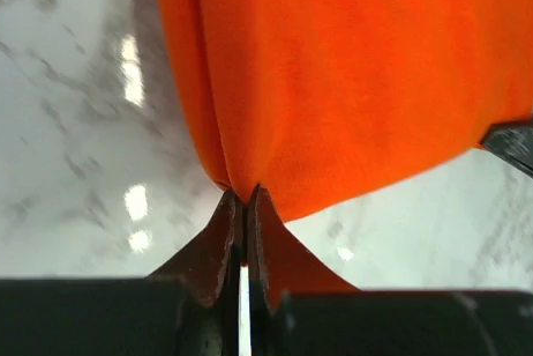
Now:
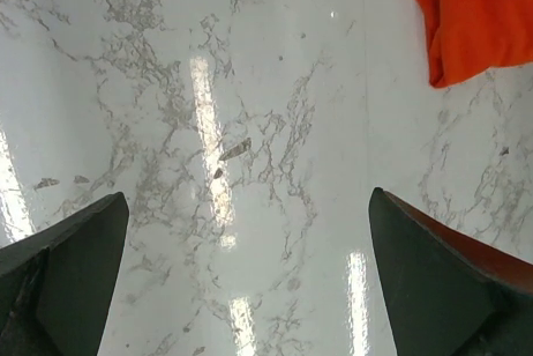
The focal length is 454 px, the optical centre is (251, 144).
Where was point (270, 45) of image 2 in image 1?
out of view
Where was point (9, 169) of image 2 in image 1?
out of view
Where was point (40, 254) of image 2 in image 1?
on the gripper
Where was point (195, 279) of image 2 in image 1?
hidden
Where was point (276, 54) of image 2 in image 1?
out of view
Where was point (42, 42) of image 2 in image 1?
out of view
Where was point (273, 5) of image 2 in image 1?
out of view
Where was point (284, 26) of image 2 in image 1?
out of view
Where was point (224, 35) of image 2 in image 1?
out of view
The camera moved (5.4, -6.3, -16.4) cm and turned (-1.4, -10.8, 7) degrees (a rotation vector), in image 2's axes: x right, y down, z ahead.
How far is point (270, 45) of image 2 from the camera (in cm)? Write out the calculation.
Match in image 1: out of view, so can't triangulate
Depth by eye ≈ 31.2 cm
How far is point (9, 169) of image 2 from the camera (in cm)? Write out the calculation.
Match in image 1: out of view, so can't triangulate
Depth by eye ≈ 26.8 cm
